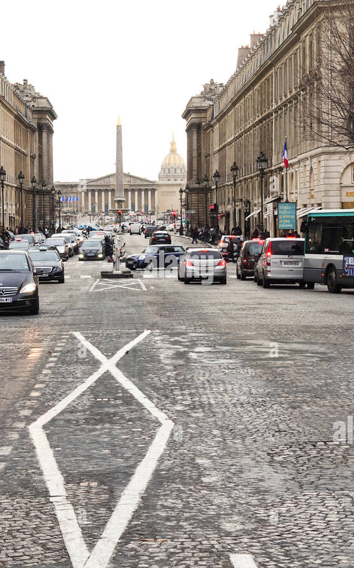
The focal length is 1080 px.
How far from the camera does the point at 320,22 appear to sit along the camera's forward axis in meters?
53.7

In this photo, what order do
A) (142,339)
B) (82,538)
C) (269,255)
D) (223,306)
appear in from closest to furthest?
(82,538) < (142,339) < (223,306) < (269,255)

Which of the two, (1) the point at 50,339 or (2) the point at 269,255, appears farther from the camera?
(2) the point at 269,255

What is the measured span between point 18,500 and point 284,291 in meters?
29.0

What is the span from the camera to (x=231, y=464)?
7999 mm

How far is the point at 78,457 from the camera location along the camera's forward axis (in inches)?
327

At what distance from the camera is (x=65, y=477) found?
758 cm

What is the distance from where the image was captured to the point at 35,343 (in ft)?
58.4

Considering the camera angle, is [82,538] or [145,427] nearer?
[82,538]

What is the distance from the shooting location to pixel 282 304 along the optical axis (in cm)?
2780

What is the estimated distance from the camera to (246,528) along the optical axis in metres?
6.24

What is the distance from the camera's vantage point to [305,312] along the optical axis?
81.5 feet

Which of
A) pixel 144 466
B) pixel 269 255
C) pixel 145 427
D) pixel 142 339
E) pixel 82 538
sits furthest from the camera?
pixel 269 255

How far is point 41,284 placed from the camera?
41.7m

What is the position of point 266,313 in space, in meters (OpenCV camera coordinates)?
(2.04, 0.66, 24.52)

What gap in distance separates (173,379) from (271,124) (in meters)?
67.8

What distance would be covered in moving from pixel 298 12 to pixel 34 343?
49.6m

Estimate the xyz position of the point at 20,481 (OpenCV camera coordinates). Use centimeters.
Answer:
(-109, 138, 750)

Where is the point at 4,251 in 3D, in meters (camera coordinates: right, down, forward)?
(-4.00, -0.76, 25.07)

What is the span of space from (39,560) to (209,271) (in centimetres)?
3465

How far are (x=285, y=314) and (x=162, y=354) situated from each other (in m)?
8.88

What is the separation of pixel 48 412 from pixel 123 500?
3.72 meters
